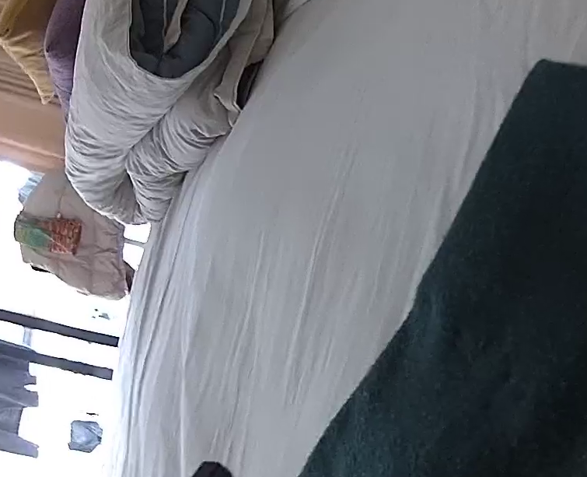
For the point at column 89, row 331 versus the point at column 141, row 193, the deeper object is the point at column 89, row 331.
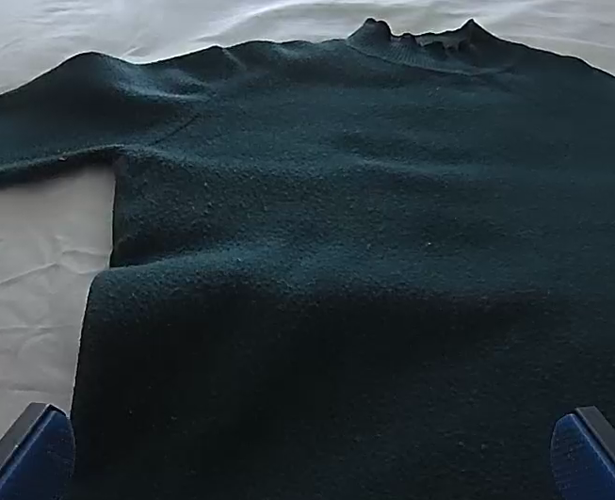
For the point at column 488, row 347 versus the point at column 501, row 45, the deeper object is the point at column 501, row 45.
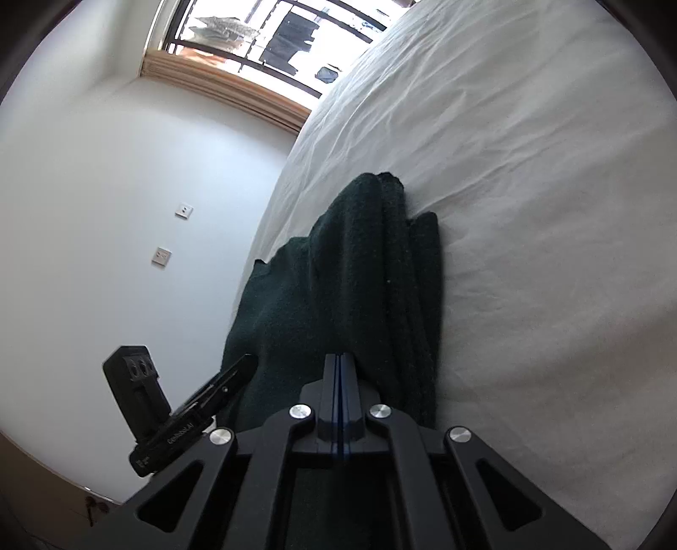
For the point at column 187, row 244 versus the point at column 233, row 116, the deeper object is the point at column 233, row 116.
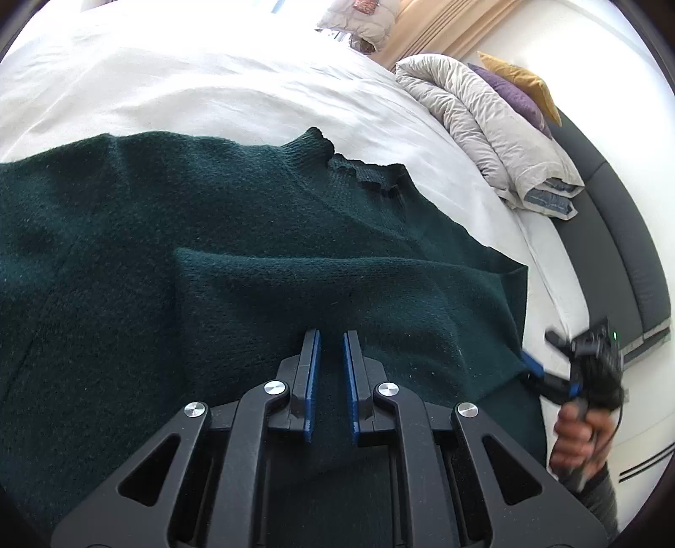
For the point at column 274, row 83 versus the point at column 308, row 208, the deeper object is the point at column 274, row 83.
